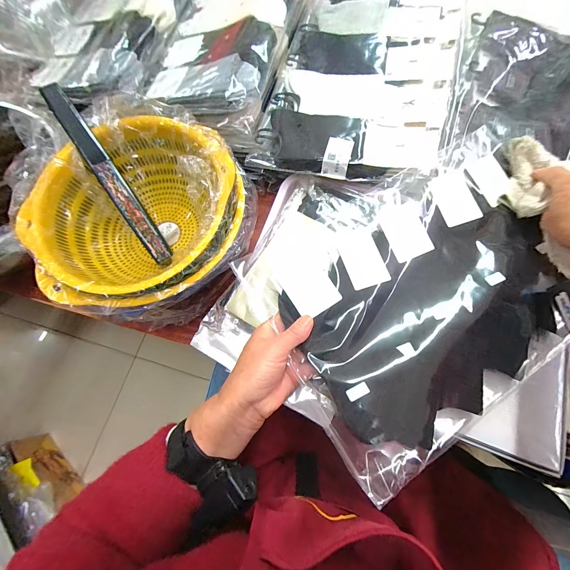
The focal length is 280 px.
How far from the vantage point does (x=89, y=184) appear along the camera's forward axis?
40.7 cm

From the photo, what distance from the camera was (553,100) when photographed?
1.419 ft

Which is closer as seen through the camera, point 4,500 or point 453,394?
point 453,394

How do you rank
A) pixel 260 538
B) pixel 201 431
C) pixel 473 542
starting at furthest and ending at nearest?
pixel 473 542 → pixel 201 431 → pixel 260 538

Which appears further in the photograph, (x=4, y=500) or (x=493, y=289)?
(x=4, y=500)

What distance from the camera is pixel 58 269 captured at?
0.330 meters

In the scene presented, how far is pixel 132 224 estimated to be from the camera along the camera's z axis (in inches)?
15.67

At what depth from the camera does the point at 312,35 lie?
0.464m

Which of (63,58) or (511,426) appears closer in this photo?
(511,426)

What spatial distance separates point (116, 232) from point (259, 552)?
44.9 cm

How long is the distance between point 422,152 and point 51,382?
3.901 ft

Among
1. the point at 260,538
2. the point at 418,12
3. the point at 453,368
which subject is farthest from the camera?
the point at 418,12

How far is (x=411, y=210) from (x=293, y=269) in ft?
0.575

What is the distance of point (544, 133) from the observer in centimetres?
40.4

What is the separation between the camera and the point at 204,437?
0.842 ft

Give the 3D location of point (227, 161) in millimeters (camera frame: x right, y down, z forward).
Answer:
(-72, -155, 347)

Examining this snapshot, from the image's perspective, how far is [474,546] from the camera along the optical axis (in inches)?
14.00

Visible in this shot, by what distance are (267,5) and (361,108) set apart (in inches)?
9.58

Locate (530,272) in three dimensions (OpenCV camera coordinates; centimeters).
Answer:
(27.9, -1.5, 31.4)

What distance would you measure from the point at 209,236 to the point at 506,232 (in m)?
0.362

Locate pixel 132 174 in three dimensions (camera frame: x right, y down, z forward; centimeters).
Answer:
(-23.6, -17.1, 42.7)

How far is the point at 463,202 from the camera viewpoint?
0.354m

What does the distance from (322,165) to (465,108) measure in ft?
0.812
